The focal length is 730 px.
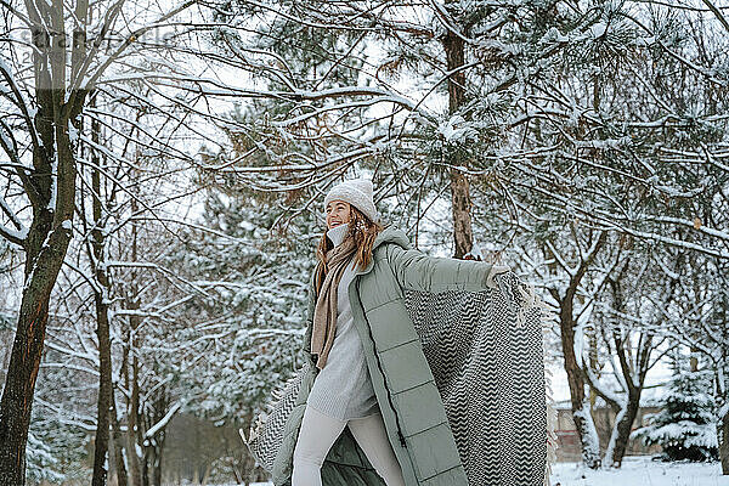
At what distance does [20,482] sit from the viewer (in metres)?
4.93

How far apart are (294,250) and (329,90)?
8.35 metres

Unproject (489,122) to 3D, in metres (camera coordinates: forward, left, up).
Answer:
(5.34, -0.91, 0.89)

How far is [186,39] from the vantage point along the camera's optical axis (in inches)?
221

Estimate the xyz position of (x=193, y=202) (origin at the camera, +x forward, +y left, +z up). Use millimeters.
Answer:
(12328, 2888, 689)

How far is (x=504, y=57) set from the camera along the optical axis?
560cm

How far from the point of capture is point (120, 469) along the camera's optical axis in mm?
12102

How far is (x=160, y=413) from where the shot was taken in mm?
19891

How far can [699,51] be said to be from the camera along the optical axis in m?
6.80

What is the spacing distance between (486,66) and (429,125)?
0.89 metres

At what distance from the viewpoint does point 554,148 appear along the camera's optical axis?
19.8 feet

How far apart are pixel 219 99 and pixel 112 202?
20.6ft

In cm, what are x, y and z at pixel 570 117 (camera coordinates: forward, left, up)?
(602, -170, 104)

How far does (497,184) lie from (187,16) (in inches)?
113

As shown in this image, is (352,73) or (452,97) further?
(352,73)

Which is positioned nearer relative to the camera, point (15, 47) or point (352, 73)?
point (15, 47)

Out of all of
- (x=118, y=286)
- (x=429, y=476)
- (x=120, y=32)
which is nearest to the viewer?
(x=429, y=476)

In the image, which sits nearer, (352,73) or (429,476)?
(429,476)

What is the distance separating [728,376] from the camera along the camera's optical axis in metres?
9.97

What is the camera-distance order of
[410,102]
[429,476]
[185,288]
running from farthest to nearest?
1. [185,288]
2. [410,102]
3. [429,476]

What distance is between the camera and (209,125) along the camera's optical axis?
274 inches

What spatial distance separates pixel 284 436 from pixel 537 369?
46.8 inches

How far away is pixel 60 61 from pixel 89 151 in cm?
521
